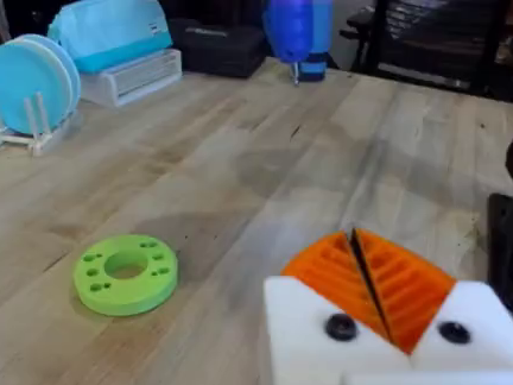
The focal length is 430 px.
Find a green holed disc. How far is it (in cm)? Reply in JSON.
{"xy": [126, 267], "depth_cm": 40.8}
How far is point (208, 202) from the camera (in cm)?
51.1
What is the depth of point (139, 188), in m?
0.53
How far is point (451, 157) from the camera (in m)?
0.65
